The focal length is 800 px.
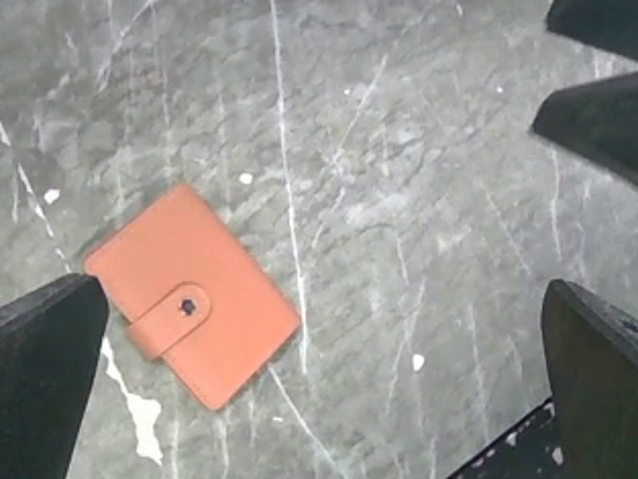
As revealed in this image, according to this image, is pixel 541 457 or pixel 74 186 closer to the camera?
pixel 74 186

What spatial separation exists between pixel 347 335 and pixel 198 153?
142 millimetres

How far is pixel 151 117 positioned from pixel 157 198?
0.158 feet

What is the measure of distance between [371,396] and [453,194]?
0.499 ft

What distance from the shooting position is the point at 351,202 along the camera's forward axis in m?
0.512

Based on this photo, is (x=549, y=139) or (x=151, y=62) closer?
(x=549, y=139)

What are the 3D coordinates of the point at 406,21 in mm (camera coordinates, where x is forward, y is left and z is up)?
(561, -63, 156)

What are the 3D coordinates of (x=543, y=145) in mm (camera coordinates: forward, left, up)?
(601, -171, 72)

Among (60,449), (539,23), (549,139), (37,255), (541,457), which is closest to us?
(60,449)

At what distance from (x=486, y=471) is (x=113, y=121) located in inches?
12.59

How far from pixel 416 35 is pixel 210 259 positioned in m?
0.237

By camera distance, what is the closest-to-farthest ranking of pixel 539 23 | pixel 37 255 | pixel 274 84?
1. pixel 37 255
2. pixel 274 84
3. pixel 539 23

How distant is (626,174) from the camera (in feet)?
0.714

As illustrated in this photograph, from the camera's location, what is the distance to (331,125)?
515mm

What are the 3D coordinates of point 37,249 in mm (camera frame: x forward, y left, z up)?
(419, 145, -5)

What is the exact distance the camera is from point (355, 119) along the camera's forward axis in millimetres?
525

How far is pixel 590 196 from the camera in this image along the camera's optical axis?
0.615 meters

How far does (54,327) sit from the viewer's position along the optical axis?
0.127 m

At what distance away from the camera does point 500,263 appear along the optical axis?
1.838 ft

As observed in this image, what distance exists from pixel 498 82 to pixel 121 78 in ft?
0.930

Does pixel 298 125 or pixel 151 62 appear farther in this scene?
pixel 298 125

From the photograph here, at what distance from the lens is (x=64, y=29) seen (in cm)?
44.6

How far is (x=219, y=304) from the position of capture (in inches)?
17.24
